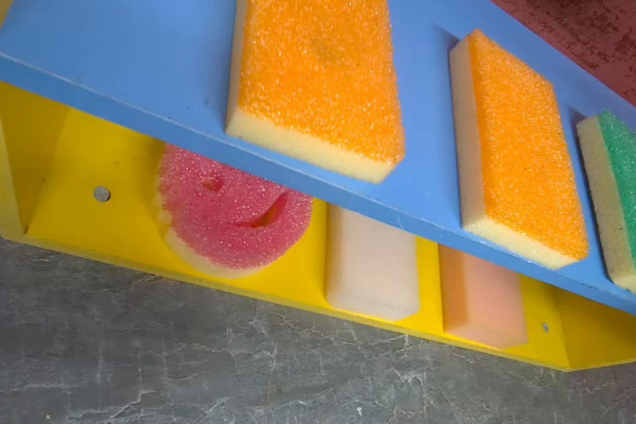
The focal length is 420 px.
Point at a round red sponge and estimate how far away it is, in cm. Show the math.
Pixel: (234, 211)
Edges: (159, 197), (291, 247)
Size in the image = sqrt((291 - 159)^2 + (247 - 197)^2) = 141 px
Physical size: about 8.4 cm
Distance from the camera = focal length * physical size / size in the image = 420 * 8.4 / 141 = 25.0 cm
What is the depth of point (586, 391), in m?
0.452
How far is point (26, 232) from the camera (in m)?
0.231
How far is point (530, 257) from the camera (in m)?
0.219
